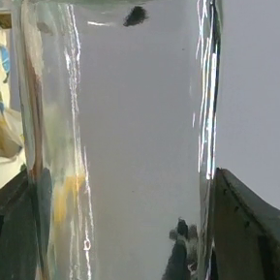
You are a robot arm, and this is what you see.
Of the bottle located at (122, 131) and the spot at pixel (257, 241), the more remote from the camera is the bottle located at (122, 131).
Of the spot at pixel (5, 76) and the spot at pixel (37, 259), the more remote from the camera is the spot at pixel (5, 76).
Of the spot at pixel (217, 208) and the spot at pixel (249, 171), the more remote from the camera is the spot at pixel (249, 171).
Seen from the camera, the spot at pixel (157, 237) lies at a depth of twelve centimetres.
